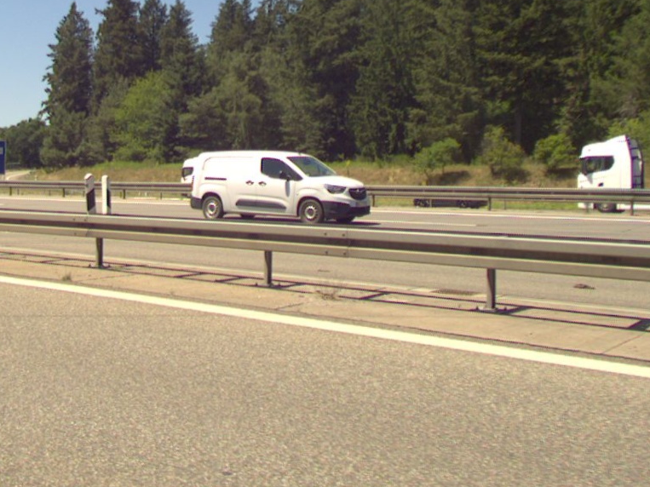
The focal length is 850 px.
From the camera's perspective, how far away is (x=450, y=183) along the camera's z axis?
71803mm

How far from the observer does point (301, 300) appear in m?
10.2

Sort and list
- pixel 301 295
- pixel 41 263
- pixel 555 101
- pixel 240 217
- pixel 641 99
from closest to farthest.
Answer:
pixel 301 295
pixel 41 263
pixel 240 217
pixel 641 99
pixel 555 101

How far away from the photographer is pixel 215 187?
73.0 ft

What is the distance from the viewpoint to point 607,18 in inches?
3342

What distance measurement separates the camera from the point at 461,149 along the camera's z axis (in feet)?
272

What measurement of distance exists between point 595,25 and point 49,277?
78.9 meters

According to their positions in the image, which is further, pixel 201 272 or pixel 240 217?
pixel 240 217

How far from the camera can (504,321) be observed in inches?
355

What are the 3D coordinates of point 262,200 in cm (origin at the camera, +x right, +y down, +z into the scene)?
(-165, -108, 2243)

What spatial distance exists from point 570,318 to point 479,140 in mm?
76777

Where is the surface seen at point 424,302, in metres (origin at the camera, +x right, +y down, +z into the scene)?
(1.09, 0.65, 10.56)

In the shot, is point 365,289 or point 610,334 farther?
point 365,289

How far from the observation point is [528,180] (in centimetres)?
6818

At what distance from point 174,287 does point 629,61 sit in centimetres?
7569

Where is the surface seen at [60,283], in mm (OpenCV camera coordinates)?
(-3525, 567, 11102)

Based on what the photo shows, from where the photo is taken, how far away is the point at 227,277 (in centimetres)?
1267

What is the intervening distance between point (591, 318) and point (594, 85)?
249 ft

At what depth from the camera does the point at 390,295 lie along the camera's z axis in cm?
1123

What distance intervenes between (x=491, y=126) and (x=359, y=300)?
251 ft

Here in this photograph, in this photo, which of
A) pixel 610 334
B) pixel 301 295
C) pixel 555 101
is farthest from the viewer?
pixel 555 101

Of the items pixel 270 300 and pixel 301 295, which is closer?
pixel 270 300

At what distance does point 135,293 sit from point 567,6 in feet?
259
